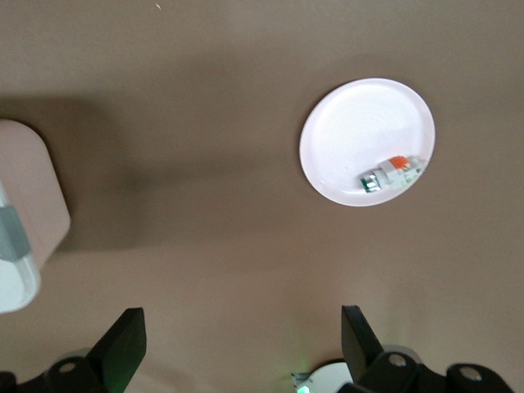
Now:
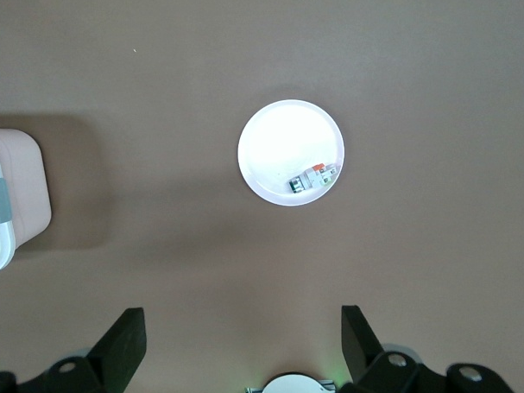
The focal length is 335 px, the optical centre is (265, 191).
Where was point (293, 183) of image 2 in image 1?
[366, 181]
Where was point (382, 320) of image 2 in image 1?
[441, 312]
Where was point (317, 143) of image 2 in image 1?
[398, 132]
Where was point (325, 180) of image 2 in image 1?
[408, 180]
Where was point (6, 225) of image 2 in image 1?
[25, 259]
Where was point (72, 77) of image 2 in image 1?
[74, 43]
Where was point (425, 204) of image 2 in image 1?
[514, 200]
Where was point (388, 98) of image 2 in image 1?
[499, 74]
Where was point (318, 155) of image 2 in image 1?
[399, 145]
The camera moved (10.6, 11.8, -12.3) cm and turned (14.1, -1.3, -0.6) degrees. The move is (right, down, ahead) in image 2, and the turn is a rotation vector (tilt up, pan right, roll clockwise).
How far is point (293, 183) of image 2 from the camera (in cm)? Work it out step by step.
Same point in image 1: (366, 181)
Lens distortion: small
Without the rotation = (366, 181) rotated by (-14.1, 1.3, 0.6) degrees = (377, 266)
Parallax in x = 377 − 293 = 84 px
Pixels from centre = 377 − 265 = 112 px
Depth = (focal length × move right − pixels from centre × move ahead) ÷ parallax = (335 × 10.6 − 112 × (-12.3)) ÷ 84 = (3551 − (-1377.6)) ÷ 84 = 4928.6 ÷ 84 = 58.7 cm
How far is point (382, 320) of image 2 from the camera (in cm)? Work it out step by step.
Same point in image 1: (441, 312)
Lens distortion: small
Without the rotation = (441, 312) rotated by (-14.1, 1.3, 0.6) degrees = (474, 421)
Parallax in y = 421 − 320 = 101 px
Pixels from centre = 421 − 191 = 230 px
Depth = (focal length × move down − pixels from centre × move ahead) ÷ parallax = (335 × 11.8 − 230 × (-12.3)) ÷ 101 = (3953 − (-2829)) ÷ 101 = 6782 ÷ 101 = 67.1 cm
